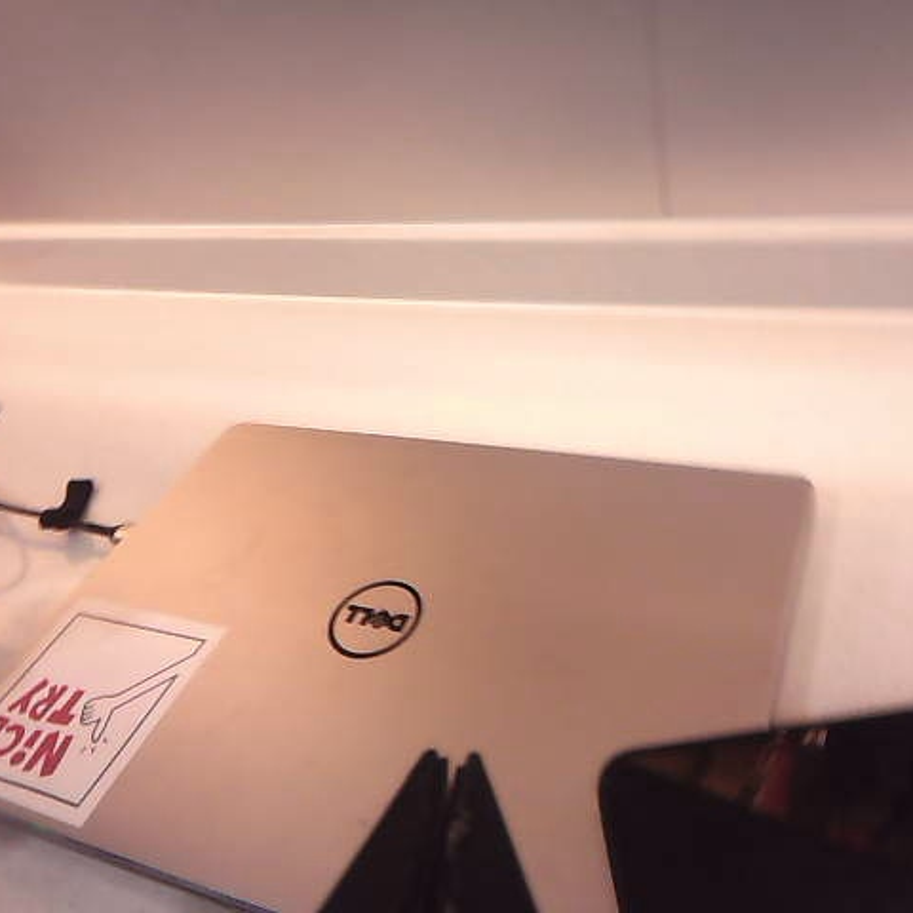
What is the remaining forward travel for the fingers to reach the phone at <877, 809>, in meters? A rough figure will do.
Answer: Approx. 0.11 m.
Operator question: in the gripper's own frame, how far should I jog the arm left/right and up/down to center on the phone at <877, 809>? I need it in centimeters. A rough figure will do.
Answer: It's 11 cm to the right and 16 cm down.
